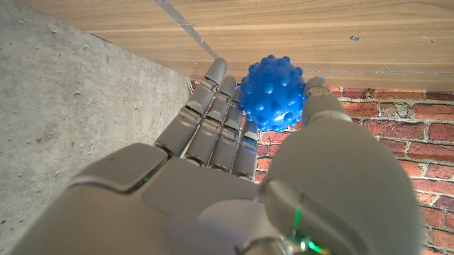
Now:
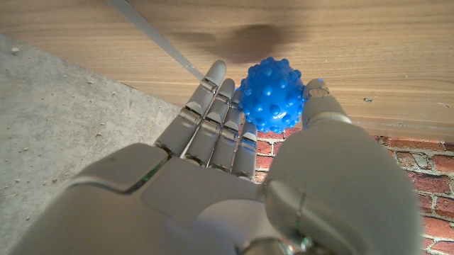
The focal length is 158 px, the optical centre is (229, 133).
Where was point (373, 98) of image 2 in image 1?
[360, 36]
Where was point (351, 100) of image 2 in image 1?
[338, 40]
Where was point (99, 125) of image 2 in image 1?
[76, 82]
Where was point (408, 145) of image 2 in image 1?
[392, 96]
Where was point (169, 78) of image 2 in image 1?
[144, 22]
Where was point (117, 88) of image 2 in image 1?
[88, 40]
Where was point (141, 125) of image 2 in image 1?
[123, 84]
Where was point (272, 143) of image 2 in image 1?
hidden
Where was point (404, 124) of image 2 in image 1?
[390, 70]
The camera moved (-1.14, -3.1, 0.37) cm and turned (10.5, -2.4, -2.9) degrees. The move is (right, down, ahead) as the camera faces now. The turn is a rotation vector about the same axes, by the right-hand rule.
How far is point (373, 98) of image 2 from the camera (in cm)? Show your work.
Match in image 1: (360, 36)
Lens distortion: small, but non-square pixels can throw off triangulation
Depth ≈ 25.1 cm
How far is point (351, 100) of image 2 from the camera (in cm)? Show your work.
Match in image 1: (338, 40)
Lens distortion: small, but non-square pixels can throw off triangulation
Depth ≈ 27.0 cm
